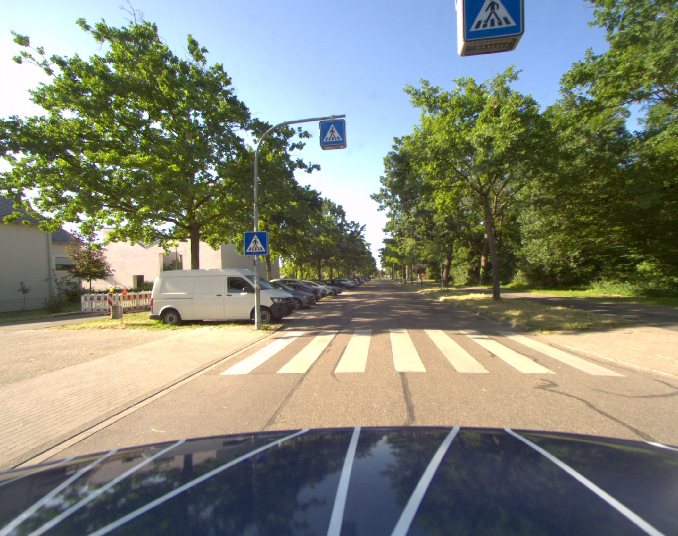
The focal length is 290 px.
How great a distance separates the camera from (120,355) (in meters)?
7.41

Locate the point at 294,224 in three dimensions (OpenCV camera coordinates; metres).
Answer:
(-3.65, -3.63, 25.07)

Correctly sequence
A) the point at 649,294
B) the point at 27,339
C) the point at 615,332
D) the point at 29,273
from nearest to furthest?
the point at 615,332 < the point at 27,339 < the point at 649,294 < the point at 29,273

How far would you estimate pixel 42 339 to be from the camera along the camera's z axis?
32.4ft

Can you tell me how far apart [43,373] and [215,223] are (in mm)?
13334

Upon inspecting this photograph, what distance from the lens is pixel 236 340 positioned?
8.68 metres

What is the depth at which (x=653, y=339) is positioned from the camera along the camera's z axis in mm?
6331

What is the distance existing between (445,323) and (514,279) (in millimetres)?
22153

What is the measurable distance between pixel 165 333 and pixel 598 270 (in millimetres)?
35415

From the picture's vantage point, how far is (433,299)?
67.6 ft

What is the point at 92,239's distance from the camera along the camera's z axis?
30.7 meters

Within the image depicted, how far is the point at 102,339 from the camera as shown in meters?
9.47

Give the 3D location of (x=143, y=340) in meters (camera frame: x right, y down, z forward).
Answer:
(-5.71, 2.16, 8.94)

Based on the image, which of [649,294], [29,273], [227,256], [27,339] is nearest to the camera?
[27,339]

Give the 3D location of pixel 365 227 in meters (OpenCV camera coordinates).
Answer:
(5.72, -8.27, 59.77)

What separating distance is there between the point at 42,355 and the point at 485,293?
2312cm

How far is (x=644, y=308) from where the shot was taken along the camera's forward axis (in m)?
10.5

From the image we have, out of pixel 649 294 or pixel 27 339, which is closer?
pixel 27 339

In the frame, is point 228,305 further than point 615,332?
Yes

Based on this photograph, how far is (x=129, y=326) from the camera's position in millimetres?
11601

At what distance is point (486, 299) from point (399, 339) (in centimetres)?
1126

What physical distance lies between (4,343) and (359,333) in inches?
425

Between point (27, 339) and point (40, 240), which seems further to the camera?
point (40, 240)
